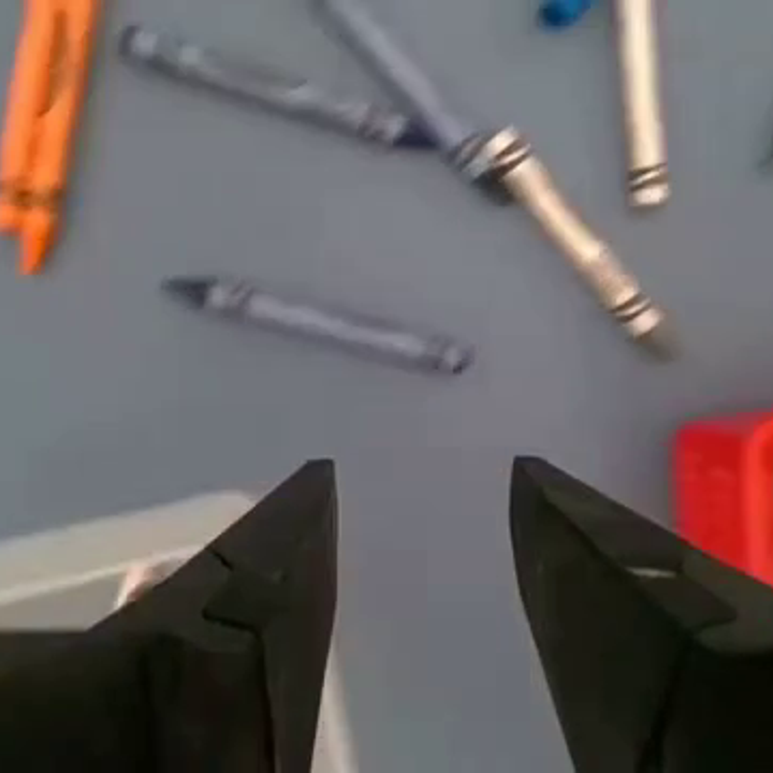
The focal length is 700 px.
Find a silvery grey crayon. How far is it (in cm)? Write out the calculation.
Location: (217, 71)
Endpoints: (120, 39), (430, 142)
Apparent span = √((430 − 120)² + (142 − 39)²) = 327 px
Real span ≈ 9.1 cm
Distance from the camera = focal length × real span / apparent span = 700 × 9.1 / 327 = 19.5 cm
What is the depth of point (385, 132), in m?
0.20
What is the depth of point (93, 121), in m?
0.20
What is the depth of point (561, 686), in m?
0.09
